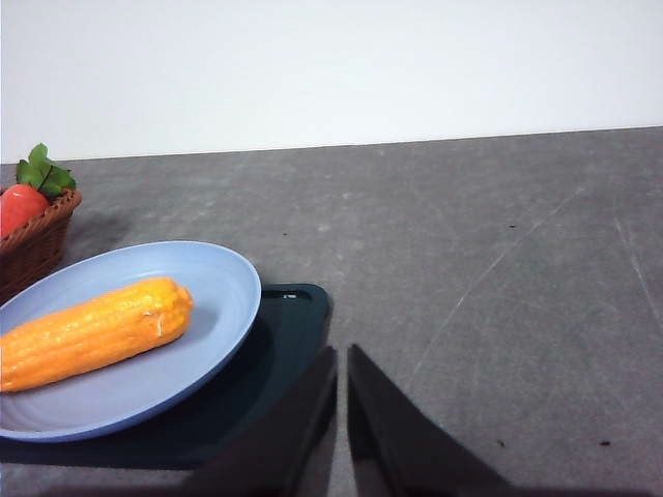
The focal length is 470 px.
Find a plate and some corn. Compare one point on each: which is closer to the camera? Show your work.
Plate: pixel (224, 279), depth ≈ 37.6 cm
Corn: pixel (91, 333), depth ≈ 29.2 cm
Depths: 29.2 < 37.6
Answer: corn
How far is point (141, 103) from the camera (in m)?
0.709
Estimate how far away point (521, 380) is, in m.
0.281
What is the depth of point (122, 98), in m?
0.709
